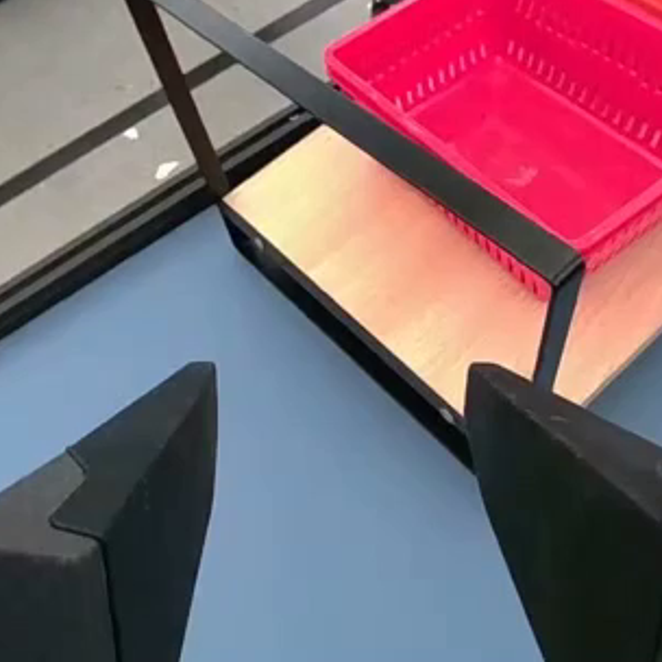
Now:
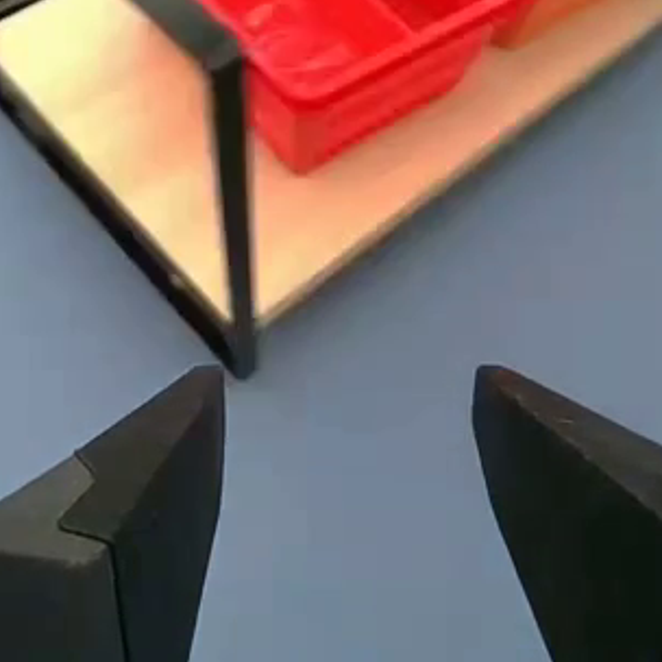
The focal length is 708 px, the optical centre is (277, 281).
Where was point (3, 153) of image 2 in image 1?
[251, 294]
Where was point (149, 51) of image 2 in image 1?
[379, 191]
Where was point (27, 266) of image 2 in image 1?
[289, 400]
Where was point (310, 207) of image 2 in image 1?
hidden
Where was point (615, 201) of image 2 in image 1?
out of view
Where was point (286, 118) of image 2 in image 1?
hidden
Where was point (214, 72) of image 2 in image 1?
[552, 285]
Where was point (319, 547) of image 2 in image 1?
out of view
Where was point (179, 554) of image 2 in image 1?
on the gripper
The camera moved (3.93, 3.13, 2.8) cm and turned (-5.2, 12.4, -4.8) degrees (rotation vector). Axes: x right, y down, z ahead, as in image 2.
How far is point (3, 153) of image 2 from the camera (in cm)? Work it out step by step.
In image 1: (251, 294)
Lens distortion: small
Without the rotation = (251, 294) rotated by (5.2, -12.4, 4.8) degrees = (95, 220)
Shift in x = 95 − 3 = 92 px
Pixels from centre = 95 − 277 = -182 px
Depth = (focal length × move right − pixels from centre × move ahead) / shift = (708 × 3.93 − (-182) × 2.8) / 92 = (2782.44 − (-509.6)) / 92 = 3292.04 / 92 = 35.8 cm
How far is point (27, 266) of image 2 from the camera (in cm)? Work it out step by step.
In image 1: (289, 400)
Lens distortion: small
Without the rotation = (289, 400) rotated by (5.2, -12.4, 4.8) degrees = (127, 330)
Shift in x = 127 − 27 = 100 px
Pixels from centre = 127 − 277 = -150 px
Depth = (focal length × move right − pixels from centre × move ahead) / shift = (708 × 3.93 − (-150) × 2.8) / 100 = (2782.44 − (-420)) / 100 = 3202.44 / 100 = 32.0 cm
